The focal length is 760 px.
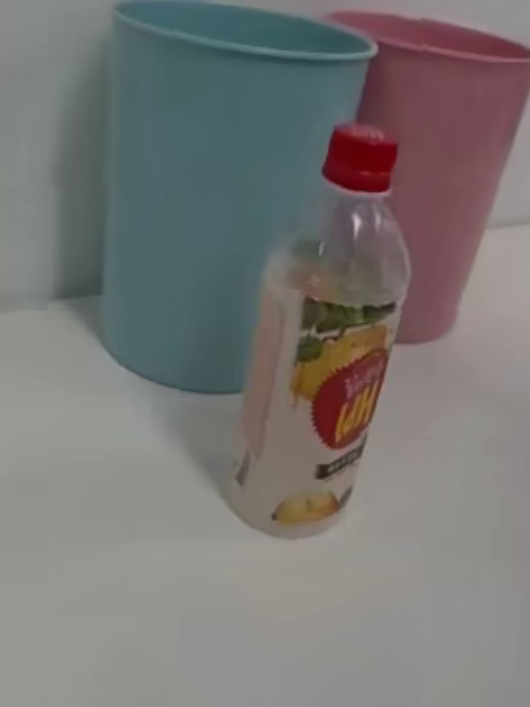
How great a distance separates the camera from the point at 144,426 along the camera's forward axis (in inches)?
18.39

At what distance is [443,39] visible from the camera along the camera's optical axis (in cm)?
61.3

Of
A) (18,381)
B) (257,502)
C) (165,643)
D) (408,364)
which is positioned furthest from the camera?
(408,364)

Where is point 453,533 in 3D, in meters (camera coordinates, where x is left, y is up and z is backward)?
(-0.102, -0.097, -0.419)

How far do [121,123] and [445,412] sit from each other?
285 mm

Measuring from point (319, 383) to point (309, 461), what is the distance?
4.5 cm

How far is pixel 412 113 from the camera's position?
501 millimetres

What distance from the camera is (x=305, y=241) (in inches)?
13.27

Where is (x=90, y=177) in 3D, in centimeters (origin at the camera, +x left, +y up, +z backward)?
(12.7, 12.8, -54.7)

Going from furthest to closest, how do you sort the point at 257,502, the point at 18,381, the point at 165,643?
the point at 18,381 → the point at 257,502 → the point at 165,643

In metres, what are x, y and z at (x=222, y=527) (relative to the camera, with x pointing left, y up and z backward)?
(0.022, -0.090, -0.402)

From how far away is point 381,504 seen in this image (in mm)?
435

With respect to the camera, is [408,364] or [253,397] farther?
[408,364]

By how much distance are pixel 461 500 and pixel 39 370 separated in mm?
277

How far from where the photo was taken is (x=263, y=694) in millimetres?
316

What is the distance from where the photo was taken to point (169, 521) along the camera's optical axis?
401 mm

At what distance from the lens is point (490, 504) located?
1.458 feet

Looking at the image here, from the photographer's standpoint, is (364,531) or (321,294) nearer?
(321,294)

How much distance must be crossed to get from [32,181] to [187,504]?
25.7cm

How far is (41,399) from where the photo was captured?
1.557 ft

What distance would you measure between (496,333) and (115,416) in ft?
1.101

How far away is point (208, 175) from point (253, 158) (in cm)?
2.7
